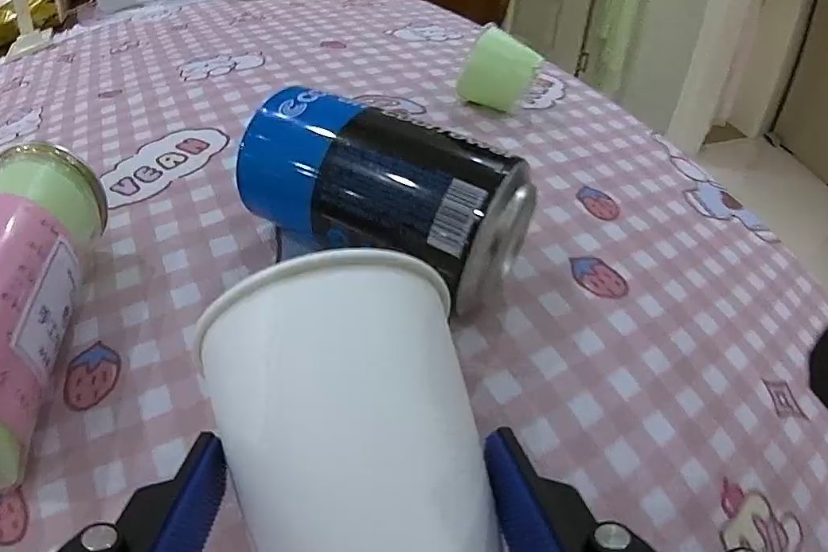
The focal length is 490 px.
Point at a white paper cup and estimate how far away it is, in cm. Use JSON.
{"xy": [328, 361], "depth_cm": 10.1}
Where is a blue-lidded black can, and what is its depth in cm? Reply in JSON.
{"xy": [341, 174], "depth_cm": 17.5}
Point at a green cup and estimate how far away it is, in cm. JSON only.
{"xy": [500, 66], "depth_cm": 29.2}
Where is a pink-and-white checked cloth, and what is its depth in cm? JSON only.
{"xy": [642, 350], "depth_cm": 19.0}
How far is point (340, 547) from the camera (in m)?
0.09
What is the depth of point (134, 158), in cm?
28.7
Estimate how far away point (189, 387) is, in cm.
17.7
